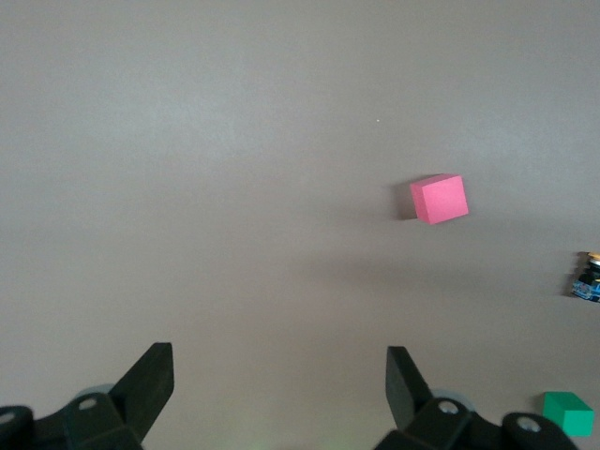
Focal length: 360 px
Relative to the camera, the cube at (438, 196) sits at a depth of 53 centimeters.
The width across the cube at (438, 196) works out to 8 centimeters.
